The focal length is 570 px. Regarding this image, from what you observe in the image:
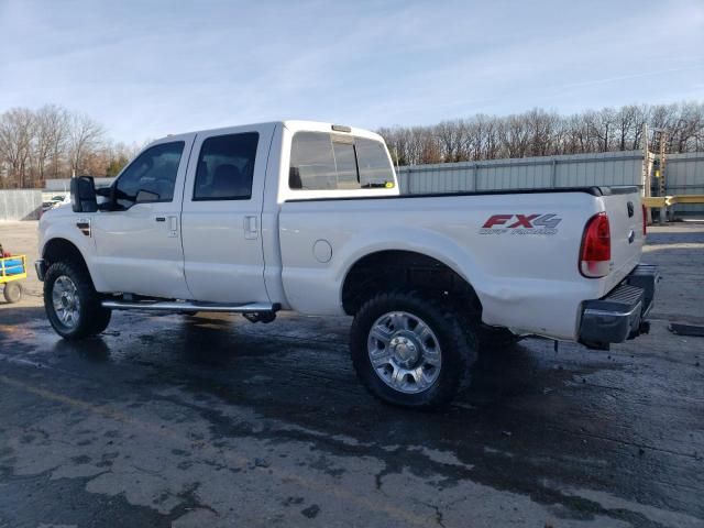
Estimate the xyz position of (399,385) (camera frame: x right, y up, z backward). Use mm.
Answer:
(356, -905, -4262)

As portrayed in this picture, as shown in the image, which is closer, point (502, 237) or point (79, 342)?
point (502, 237)

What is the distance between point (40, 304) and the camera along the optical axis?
9219mm

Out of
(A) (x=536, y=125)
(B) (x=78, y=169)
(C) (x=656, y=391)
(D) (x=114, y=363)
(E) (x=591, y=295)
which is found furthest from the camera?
(B) (x=78, y=169)

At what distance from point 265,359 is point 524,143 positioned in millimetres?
56123

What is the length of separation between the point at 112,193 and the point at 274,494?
13.1 ft

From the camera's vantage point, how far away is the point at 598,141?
187ft

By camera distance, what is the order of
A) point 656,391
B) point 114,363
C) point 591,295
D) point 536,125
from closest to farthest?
point 591,295
point 656,391
point 114,363
point 536,125

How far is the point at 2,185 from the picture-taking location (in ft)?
247

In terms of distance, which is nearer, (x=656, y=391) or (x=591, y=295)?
(x=591, y=295)

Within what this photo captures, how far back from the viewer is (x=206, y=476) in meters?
3.34

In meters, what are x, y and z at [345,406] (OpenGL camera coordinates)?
(-0.05, -1.09, -4.37)

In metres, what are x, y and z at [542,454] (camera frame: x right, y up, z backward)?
(1.17, -1.17, -3.52)

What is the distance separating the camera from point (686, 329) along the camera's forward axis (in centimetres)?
639

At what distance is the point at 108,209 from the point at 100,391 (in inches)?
76.5

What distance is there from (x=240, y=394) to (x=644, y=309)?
3.19m

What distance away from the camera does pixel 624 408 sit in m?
4.23

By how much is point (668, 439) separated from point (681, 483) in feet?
2.00

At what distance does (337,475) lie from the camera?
332cm

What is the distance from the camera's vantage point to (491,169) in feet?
96.8

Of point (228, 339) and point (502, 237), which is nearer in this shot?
point (502, 237)

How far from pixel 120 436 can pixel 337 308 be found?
5.93 feet

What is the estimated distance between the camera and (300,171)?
16.8 ft
